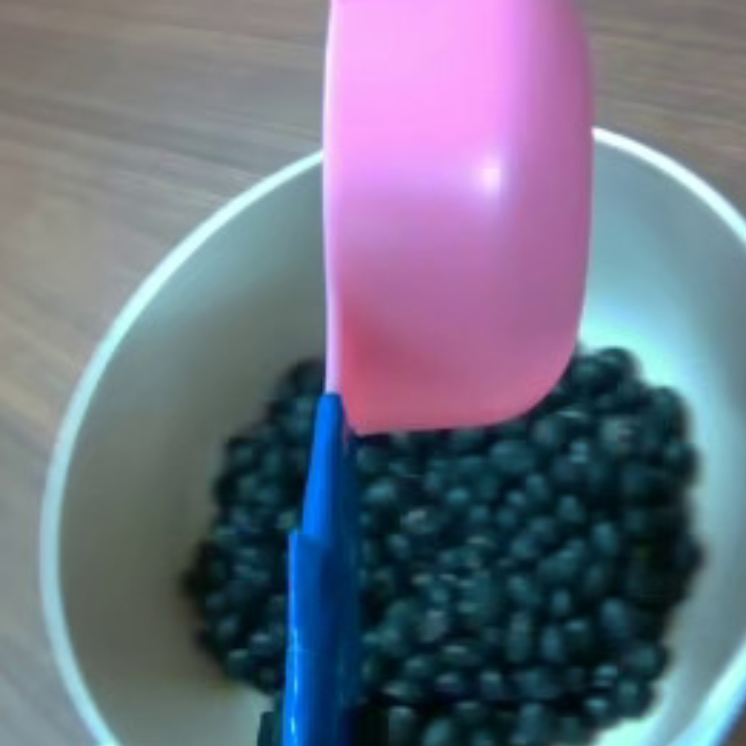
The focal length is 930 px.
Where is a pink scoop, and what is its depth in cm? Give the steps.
Pixel: (461, 58)
Endpoints: (324, 208), (590, 208)
Size in pixels = 590 - 324 = 266 px
Physical size ~ 3.5 cm
Distance from the camera = focal length * physical size / size in pixels = 930 * 3.5 / 266 = 12.2 cm
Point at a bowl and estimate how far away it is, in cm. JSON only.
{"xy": [690, 295], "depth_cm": 21.4}
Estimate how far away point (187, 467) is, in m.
0.25
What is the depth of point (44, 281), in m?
0.42
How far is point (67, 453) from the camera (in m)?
0.22
